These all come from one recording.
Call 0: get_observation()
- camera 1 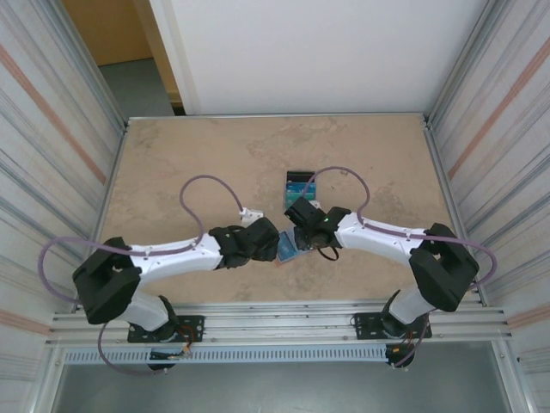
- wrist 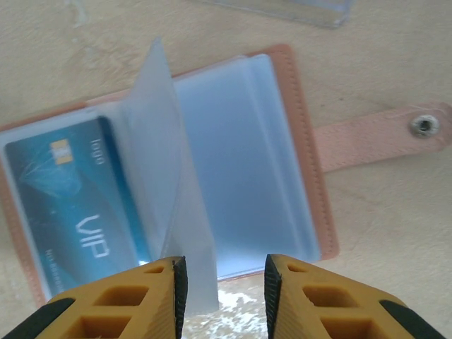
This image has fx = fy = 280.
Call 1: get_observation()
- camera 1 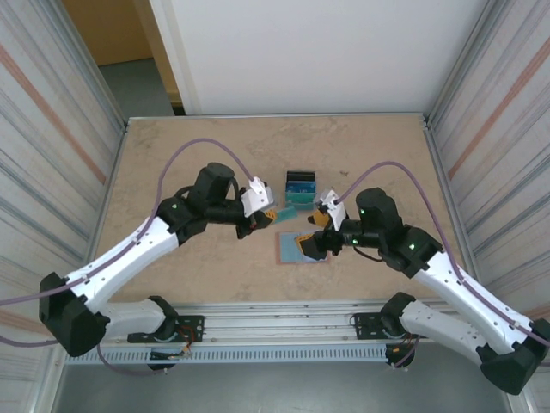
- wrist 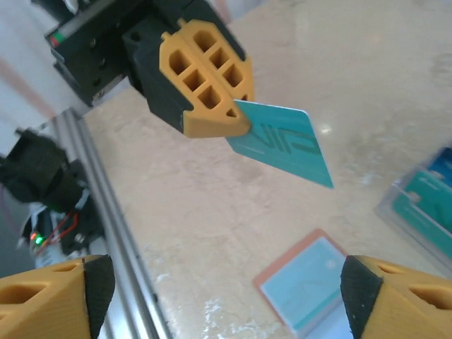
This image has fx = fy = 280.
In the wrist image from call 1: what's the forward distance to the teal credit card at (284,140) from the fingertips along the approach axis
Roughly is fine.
Close to 7 centimeters.
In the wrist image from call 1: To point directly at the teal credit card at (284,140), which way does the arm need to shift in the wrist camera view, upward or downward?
Shift up.
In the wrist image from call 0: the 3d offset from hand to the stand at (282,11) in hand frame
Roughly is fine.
You'd move 3 centimeters right, 8 centimeters up and 8 centimeters forward.
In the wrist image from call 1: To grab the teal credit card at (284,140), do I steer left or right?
Looks like right.
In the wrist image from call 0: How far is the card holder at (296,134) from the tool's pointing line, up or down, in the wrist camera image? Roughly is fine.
Looks like 3 centimeters up.
